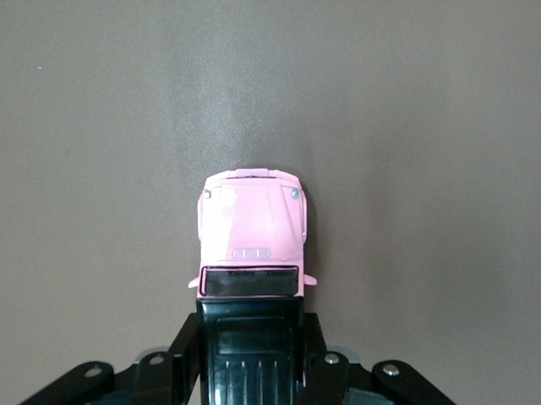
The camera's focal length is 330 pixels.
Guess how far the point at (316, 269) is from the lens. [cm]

Close to 17.6 centimeters.

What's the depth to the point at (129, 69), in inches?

It's roughly 6.8 inches from the lens.

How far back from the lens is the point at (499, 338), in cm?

Estimated at 17.3 centimeters.

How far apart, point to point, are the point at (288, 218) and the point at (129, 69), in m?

It comes to 0.117 meters.

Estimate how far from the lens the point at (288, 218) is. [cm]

14.9 centimeters from the camera.

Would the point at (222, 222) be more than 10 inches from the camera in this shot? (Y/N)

N

